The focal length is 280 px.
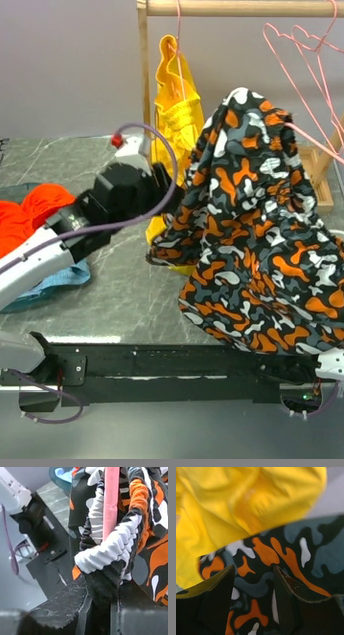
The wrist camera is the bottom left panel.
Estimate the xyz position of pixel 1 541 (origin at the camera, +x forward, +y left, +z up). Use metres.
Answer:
(0.904, 0.258, 0.031)

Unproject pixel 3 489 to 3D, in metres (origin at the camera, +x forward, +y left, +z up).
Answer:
(0.665, 0.189, 0.145)

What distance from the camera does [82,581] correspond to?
0.336 feet

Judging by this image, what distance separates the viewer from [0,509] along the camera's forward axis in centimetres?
101.8

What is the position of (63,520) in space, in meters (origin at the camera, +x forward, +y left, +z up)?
(0.862, 0.061, 0.094)

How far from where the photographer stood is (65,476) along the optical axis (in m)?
0.856

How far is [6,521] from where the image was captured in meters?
0.964

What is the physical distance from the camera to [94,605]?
8.7 cm

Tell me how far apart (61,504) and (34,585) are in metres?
0.302

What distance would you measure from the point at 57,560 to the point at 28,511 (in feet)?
0.497

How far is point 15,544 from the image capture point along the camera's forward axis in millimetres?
857

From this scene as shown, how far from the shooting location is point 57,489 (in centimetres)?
98.0

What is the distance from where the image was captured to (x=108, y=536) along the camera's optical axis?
0.094m

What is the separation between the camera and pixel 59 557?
30.28 inches

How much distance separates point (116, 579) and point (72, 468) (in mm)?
874

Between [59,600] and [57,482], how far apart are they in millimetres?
814
